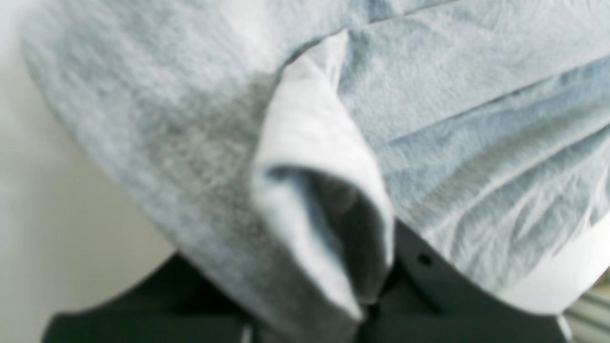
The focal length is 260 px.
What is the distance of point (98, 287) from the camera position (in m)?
0.107

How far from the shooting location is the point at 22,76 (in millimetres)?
91

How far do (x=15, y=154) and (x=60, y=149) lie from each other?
0.016m

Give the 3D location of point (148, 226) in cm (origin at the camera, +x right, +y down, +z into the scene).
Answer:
(-6.8, 2.2, 10.9)

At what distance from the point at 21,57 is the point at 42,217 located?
0.196 feet

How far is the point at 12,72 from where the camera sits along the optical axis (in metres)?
0.091

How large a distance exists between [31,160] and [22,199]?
0.016 m

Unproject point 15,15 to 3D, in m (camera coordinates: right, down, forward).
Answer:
(-0.107, -0.058, 0.091)

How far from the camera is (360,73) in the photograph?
0.108m

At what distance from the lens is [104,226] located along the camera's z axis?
0.105 m

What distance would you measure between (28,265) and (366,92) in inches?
6.01

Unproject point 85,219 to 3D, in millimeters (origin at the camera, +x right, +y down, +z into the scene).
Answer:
(-91, 18, 103)

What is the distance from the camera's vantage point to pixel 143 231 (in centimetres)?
10.9

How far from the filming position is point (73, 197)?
10.1 cm

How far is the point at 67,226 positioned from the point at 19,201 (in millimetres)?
18

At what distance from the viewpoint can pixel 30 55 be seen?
0.285ft

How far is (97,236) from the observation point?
0.345 ft
